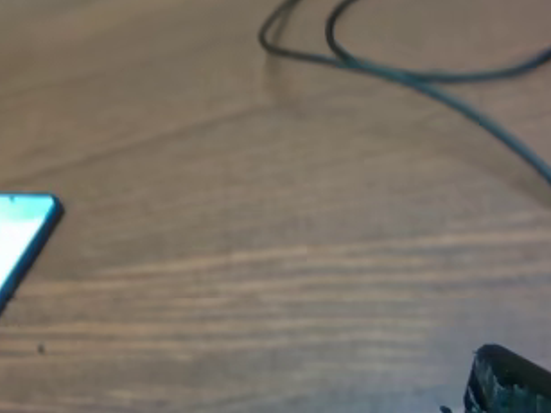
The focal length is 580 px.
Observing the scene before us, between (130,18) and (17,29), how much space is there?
0.496 feet

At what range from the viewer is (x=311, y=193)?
30.6 centimetres

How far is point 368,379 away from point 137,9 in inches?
16.47

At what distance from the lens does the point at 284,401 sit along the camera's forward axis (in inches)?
9.14

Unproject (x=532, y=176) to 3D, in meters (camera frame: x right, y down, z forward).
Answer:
(0.114, -0.014, 0.282)

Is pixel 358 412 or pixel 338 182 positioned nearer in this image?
pixel 358 412

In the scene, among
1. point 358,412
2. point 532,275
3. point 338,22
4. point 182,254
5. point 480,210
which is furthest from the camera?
point 338,22

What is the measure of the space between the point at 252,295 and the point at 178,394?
0.177 ft

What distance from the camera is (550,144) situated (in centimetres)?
29.2

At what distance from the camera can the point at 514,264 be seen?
9.91 inches

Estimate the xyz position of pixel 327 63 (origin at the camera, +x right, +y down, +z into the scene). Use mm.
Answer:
(33, -93, 384)

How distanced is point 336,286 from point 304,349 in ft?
0.106

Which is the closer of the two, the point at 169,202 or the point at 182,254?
the point at 182,254

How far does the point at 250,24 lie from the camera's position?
448mm

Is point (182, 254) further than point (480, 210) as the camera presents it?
Yes

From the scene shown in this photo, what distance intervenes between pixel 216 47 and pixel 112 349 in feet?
0.836

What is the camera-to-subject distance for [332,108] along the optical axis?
350mm

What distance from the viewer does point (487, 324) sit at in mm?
237

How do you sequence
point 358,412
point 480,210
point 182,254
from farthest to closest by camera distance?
point 182,254
point 480,210
point 358,412

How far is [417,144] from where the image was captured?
312mm

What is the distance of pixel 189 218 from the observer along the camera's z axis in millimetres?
313

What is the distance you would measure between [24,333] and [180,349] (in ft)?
0.289

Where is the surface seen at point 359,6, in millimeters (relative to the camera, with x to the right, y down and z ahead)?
(60, -145, 425)
